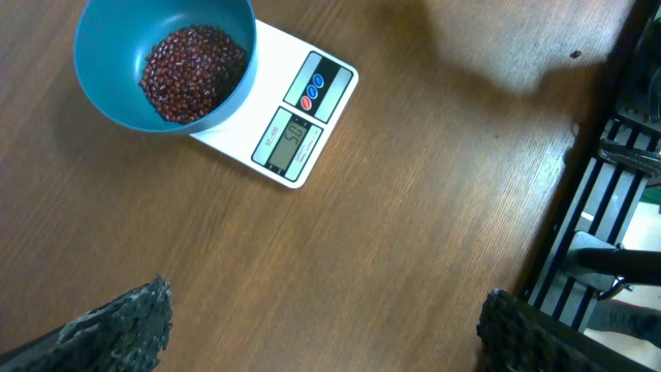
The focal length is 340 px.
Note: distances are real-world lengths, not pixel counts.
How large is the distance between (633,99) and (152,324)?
0.470m

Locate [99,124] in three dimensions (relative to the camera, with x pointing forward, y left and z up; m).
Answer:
(0.399, 0.278, 0.075)

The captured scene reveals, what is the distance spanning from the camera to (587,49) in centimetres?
38.8

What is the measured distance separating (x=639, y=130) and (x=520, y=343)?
0.408 meters

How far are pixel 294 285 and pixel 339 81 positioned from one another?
23.0 centimetres

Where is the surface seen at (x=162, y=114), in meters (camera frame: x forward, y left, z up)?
(0.353, 0.178, 0.077)

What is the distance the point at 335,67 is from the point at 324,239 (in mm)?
191

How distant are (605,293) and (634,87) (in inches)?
8.64

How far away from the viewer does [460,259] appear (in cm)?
36.0

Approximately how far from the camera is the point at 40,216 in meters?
0.385

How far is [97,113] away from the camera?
1.315 ft

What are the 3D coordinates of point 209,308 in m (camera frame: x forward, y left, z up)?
(0.362, 0.133, -0.132)

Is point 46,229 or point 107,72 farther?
point 46,229

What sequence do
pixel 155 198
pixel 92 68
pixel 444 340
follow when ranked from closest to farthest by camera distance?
pixel 92 68 < pixel 444 340 < pixel 155 198

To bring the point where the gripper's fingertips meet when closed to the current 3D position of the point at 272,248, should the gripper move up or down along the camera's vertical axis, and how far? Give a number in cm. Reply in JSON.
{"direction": "down", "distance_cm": 3.4}

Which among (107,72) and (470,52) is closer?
(107,72)

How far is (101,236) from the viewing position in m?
0.379

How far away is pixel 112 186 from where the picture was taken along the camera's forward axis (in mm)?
387

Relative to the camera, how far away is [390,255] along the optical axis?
363 mm

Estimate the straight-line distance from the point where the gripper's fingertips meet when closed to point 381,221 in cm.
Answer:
27.9

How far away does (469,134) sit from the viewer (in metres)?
0.379

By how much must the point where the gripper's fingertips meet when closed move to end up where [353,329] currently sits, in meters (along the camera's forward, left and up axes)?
(0.259, -0.024, -0.117)

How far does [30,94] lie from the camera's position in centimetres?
40.8

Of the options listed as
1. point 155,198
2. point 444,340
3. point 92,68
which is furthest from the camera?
point 155,198

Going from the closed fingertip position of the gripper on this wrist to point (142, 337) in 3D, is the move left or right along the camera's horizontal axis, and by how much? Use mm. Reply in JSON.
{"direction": "left", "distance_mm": 46}

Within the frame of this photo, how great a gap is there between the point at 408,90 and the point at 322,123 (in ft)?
0.358
